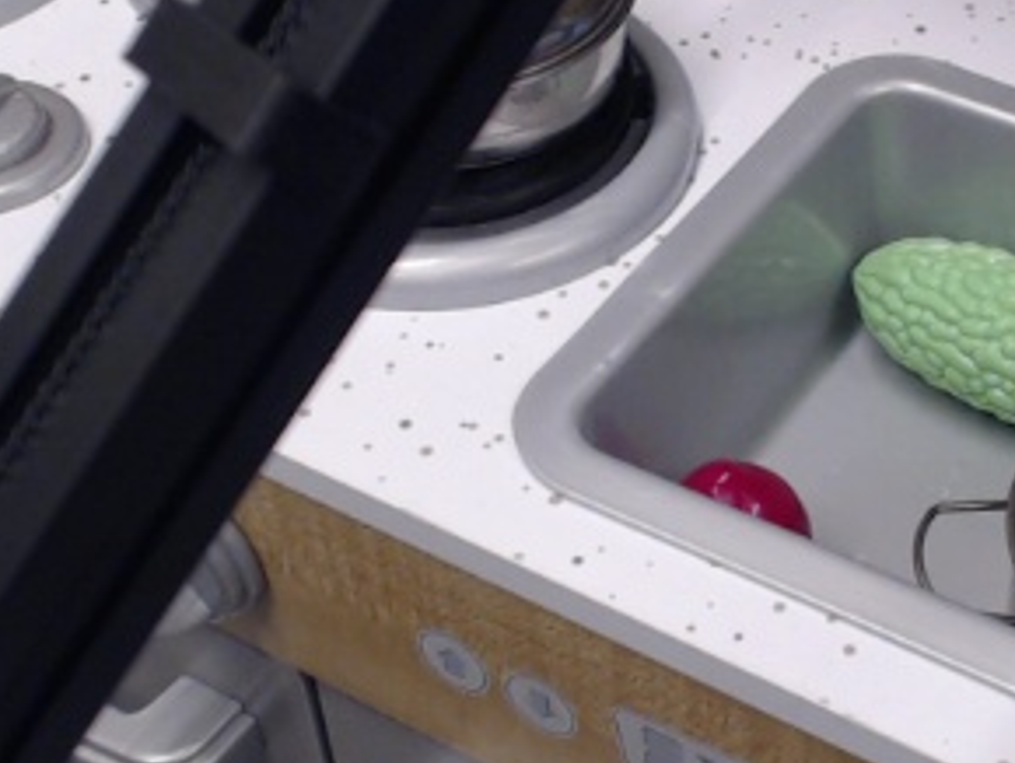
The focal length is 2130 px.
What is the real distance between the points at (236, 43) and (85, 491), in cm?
4.1
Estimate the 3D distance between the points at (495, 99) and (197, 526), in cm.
4.8
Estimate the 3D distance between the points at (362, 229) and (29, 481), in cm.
3.6
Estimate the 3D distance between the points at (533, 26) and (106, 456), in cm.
5.4
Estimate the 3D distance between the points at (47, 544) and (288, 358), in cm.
2.7
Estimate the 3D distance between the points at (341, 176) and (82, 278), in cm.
2.5
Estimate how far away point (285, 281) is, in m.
0.19
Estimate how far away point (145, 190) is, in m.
0.19
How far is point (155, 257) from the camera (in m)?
0.18
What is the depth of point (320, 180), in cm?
18.5
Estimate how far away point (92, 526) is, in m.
0.19
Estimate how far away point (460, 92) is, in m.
0.19
